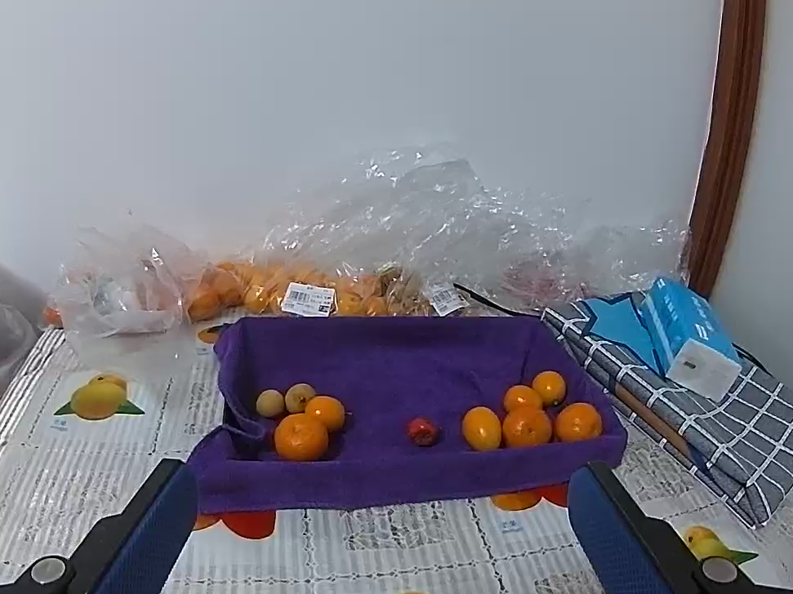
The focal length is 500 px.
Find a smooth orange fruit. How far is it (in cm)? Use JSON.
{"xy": [299, 437], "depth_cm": 36.2}
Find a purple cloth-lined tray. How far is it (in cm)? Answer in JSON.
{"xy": [394, 371], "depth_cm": 49.6}
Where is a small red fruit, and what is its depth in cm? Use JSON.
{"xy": [421, 430], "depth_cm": 39.8}
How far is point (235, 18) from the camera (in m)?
0.493
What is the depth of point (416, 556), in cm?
31.5
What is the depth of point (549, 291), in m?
0.618
